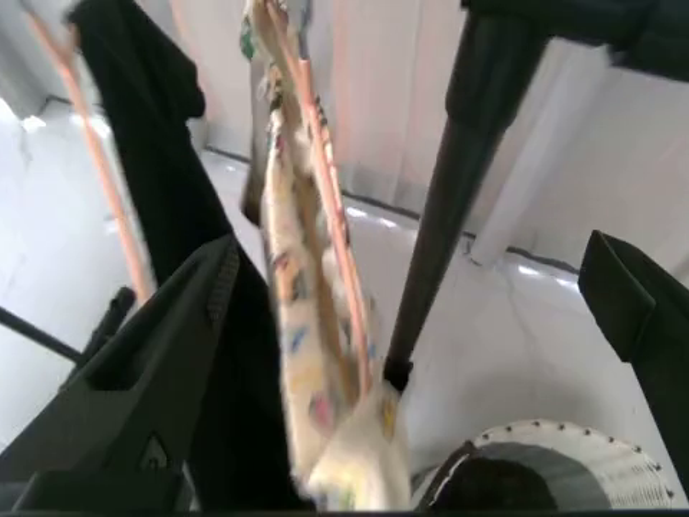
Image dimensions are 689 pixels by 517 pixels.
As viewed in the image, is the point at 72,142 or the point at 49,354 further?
the point at 72,142

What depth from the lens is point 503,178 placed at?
39.81 inches

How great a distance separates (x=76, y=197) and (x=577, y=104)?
1.358 m

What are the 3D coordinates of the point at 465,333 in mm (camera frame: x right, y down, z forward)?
(326, 202, 1219)

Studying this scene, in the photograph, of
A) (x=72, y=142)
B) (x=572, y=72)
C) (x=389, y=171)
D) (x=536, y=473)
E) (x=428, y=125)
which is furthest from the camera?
(x=72, y=142)

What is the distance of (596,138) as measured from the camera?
88.7 cm

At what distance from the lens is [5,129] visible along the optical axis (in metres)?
1.524

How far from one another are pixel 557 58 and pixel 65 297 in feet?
4.242

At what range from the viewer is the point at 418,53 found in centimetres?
95.4

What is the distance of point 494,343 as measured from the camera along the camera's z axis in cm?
120.6

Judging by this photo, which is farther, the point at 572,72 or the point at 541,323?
the point at 541,323

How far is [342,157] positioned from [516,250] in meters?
0.562

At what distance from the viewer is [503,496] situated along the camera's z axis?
94.8 centimetres

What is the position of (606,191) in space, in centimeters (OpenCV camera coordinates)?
(58.6, -14.9, 99.4)

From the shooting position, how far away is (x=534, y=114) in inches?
32.94

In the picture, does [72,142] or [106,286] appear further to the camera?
[72,142]

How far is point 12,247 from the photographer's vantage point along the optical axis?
52.79 inches

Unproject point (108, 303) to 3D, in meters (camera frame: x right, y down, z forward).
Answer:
(-0.622, 0.120, 1.264)

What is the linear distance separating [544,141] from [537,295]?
55.1 centimetres

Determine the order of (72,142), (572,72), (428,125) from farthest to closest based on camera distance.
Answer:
(72,142) → (428,125) → (572,72)

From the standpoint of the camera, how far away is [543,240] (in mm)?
1235

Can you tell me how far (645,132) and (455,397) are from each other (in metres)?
0.727

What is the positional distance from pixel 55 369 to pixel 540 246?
1.298 m
